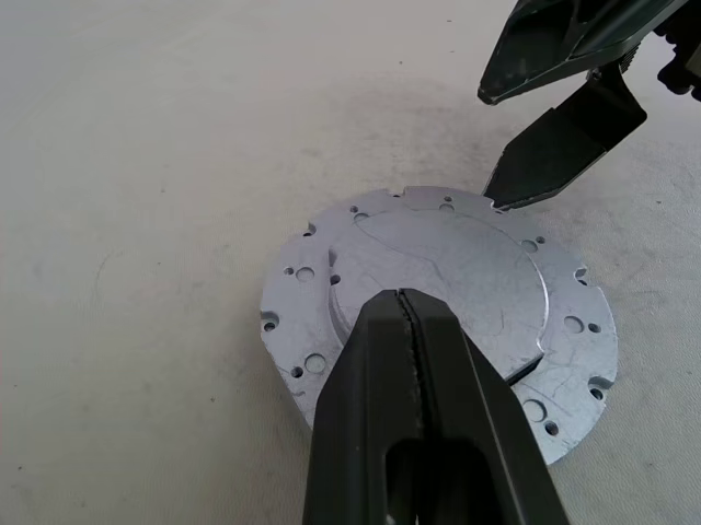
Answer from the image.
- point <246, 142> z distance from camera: 21.3 cm
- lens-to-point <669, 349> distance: 13.9 cm
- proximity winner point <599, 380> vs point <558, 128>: point <599, 380>
